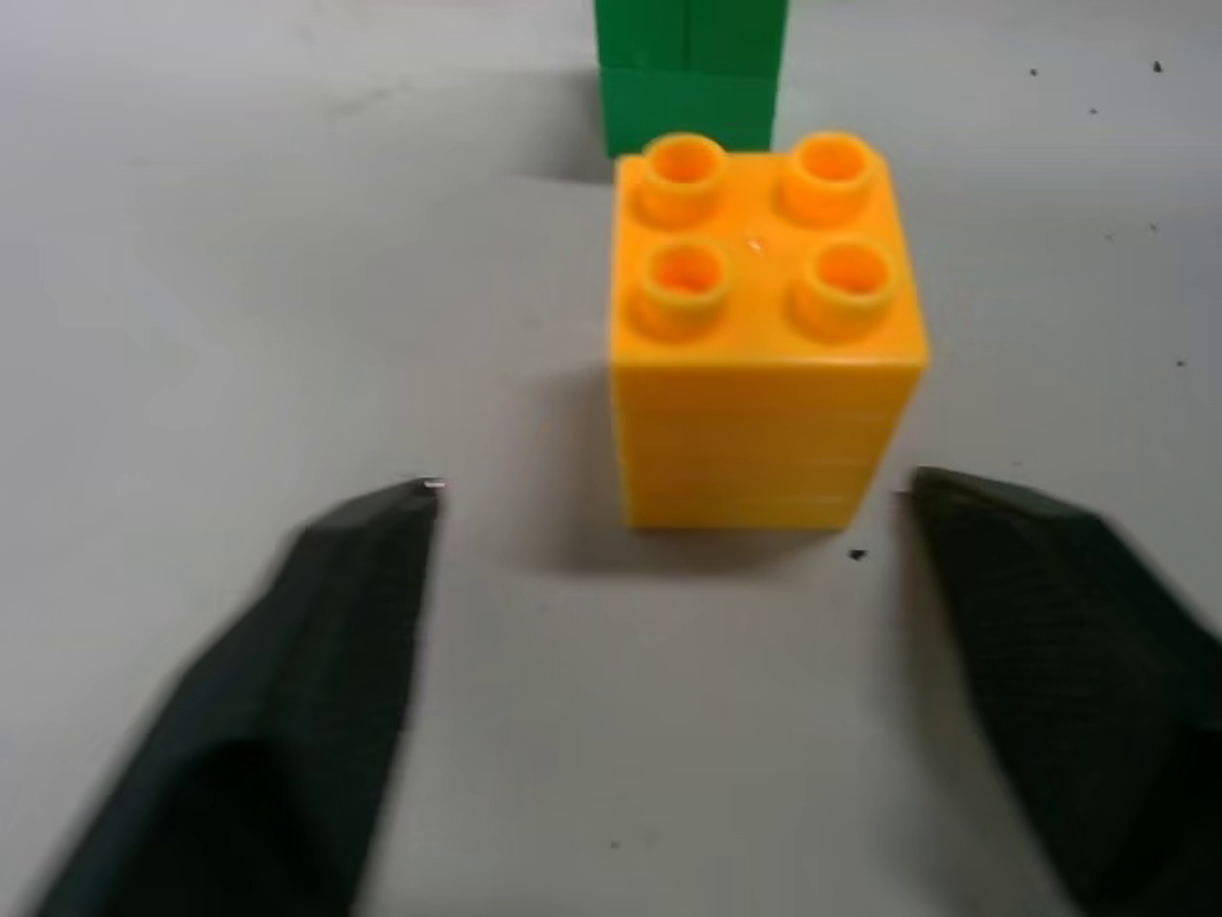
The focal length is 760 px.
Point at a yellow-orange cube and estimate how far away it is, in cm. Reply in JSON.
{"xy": [766, 344], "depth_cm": 7.9}
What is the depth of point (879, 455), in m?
0.09
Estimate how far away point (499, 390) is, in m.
0.12
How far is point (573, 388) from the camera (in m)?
0.12
